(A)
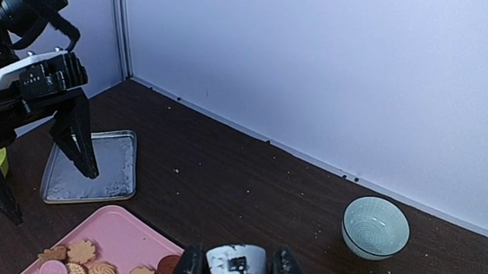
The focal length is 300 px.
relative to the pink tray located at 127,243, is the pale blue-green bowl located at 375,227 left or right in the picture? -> Right
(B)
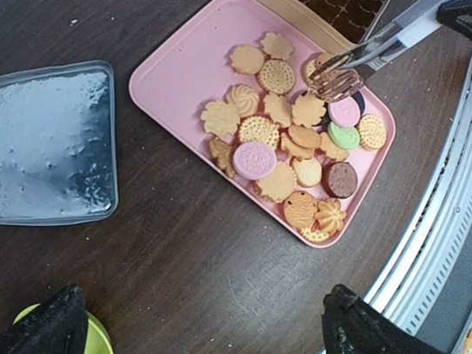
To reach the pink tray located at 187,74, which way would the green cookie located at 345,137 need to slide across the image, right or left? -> Left
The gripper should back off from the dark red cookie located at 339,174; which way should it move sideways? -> Left
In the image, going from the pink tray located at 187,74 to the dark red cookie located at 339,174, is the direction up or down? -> Down
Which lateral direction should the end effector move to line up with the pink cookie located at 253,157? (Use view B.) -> Right
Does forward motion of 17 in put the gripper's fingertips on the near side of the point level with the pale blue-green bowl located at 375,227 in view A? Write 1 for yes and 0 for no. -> 0
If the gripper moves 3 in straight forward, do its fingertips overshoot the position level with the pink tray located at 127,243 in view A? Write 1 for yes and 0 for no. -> 0
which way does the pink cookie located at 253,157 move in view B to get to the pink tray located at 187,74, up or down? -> Up
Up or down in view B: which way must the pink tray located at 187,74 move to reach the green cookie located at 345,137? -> Down
